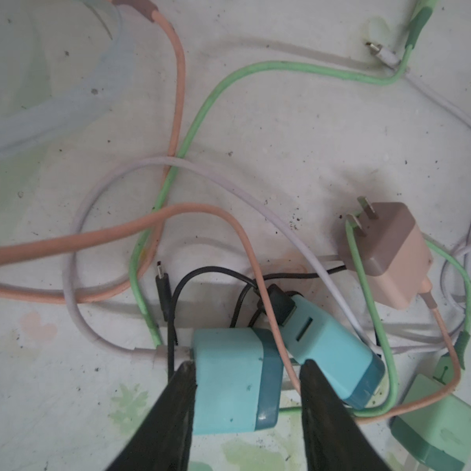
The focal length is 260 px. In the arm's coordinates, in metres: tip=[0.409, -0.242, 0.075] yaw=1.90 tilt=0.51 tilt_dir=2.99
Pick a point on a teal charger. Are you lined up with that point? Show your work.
Teal charger: pixel (236, 355)
Spot straight below the gripper: (226, 332)
Offset right in the picture ~ 0.004 m
Offset up in the picture ~ -0.008 m
Picture right, in the arm's axes = (cos(yaw), sin(yaw)) = (cos(1.90), sin(1.90)) = (-0.323, 0.946)
Picture up, in the arm's axes = (-sin(yaw), cos(yaw)) = (-0.946, -0.323)
Move = offset right * picture right + offset up * picture up = 0.004 * (-0.323, 0.946) + (-0.008) * (-0.946, -0.323) = (0.006, 0.006) m
New position = tip + move = (0.409, -0.242) + (0.006, 0.006) = (0.415, -0.236) m
Distance to move = sqrt(0.006**2 + 0.006**2) = 0.008 m
Lined up (within 0.02 m)? 0.008 < 0.02, so yes
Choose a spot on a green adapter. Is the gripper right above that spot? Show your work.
Green adapter: pixel (437, 430)
Spot straight below the gripper: (226, 332)
Offset right in the picture ~ 0.133 m
Offset up in the picture ~ -0.070 m
Picture right, in the arm's axes = (cos(yaw), sin(yaw)) = (cos(1.90), sin(1.90)) = (-0.323, 0.946)
Picture up, in the arm's axes = (-sin(yaw), cos(yaw)) = (-0.946, -0.323)
Move = offset right * picture right + offset up * picture up = 0.133 * (-0.323, 0.946) + (-0.070) * (-0.946, -0.323) = (0.023, 0.148) m
New position = tip + move = (0.409, -0.242) + (0.023, 0.148) = (0.432, -0.094) m
Distance to move = sqrt(0.023**2 + 0.148**2) = 0.150 m
Lined up (within 0.02 m)? 0.150 >= 0.02, so no
